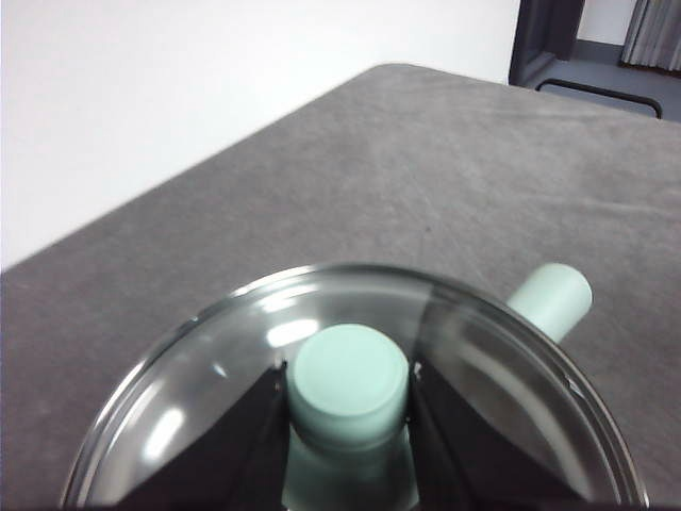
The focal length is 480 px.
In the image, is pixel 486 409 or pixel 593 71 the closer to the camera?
pixel 486 409

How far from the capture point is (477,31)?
105.2cm

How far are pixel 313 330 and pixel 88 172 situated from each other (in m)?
0.392

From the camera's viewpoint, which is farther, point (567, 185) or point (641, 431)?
point (567, 185)

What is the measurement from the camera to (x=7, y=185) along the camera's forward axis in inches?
16.75

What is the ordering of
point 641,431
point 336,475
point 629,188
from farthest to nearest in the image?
point 629,188 → point 641,431 → point 336,475

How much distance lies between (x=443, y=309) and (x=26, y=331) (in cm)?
35.8

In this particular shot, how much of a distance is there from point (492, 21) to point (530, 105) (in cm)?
53.9

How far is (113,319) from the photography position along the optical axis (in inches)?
15.43

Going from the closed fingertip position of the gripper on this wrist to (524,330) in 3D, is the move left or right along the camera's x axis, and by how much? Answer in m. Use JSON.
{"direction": "right", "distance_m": 0.060}

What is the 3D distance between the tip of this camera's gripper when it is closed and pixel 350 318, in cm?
6.8

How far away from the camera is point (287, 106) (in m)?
0.669

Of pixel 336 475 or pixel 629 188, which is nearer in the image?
pixel 336 475

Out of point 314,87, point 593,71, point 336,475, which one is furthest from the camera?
point 593,71

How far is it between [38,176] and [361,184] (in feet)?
1.017

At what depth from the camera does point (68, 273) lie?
1.435 ft

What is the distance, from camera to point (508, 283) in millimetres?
411

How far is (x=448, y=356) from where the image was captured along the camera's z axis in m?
0.178

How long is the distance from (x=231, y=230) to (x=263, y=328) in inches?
12.06

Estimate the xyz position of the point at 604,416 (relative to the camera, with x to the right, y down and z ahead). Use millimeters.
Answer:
(77, 49, 146)

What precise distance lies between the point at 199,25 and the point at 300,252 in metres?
0.277

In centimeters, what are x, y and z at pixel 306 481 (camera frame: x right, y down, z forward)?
(-1.0, 5.4, 11.6)

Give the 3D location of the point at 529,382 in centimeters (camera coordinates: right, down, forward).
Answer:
(6.1, 4.3, 16.3)

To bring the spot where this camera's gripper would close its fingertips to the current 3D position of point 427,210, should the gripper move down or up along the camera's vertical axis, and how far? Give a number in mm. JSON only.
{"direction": "up", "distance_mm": 76}

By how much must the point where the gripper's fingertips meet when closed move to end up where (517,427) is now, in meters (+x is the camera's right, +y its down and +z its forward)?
(0.055, 0.027, 0.036)

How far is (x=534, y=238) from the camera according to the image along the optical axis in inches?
17.87

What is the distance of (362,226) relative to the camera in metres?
0.476
